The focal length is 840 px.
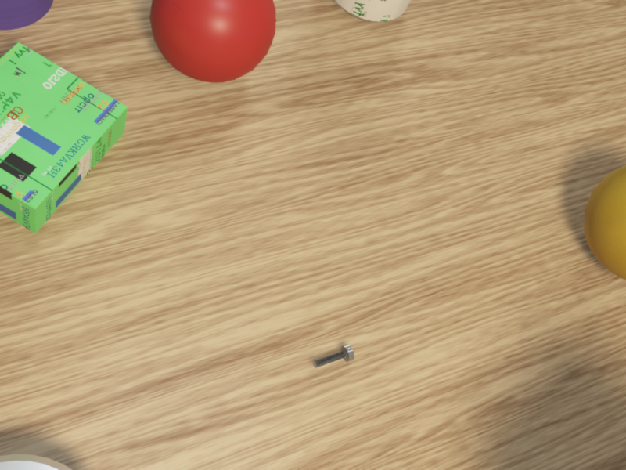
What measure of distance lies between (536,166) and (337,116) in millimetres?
149

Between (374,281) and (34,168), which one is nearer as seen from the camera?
(34,168)

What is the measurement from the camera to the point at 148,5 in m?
0.58

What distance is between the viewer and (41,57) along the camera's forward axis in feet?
1.63

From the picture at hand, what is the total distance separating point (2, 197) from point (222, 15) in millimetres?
165

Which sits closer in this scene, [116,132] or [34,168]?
[34,168]

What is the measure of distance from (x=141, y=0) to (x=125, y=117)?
0.382ft

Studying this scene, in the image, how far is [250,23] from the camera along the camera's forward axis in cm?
50.9

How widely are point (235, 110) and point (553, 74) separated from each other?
0.863 feet

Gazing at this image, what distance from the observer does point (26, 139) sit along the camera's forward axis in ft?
1.53

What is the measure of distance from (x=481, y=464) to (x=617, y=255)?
0.16 m

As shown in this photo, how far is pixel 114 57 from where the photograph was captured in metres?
0.55

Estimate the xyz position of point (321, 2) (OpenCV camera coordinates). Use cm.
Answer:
(0.7, -17.2, 62.5)

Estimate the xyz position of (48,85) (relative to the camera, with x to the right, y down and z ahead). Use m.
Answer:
(-0.154, -0.087, 0.489)

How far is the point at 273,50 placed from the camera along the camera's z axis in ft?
1.93

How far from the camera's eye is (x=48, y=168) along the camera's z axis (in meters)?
0.46

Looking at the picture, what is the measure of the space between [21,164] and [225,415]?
0.18 m

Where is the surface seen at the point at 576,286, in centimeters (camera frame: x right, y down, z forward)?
(17.4, 3.4, 55.6)

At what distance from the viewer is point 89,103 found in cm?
49.1

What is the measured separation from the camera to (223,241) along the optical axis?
1.643ft
